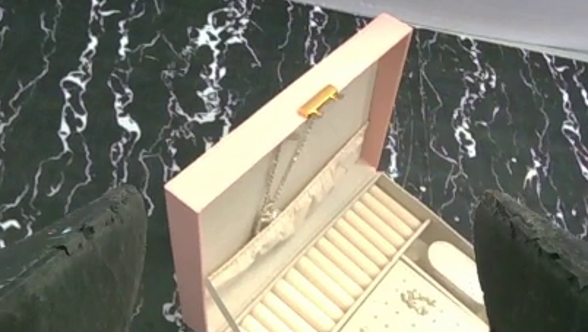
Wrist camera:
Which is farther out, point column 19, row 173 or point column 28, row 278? point column 19, row 173
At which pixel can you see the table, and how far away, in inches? column 97, row 84, 26.8 inches
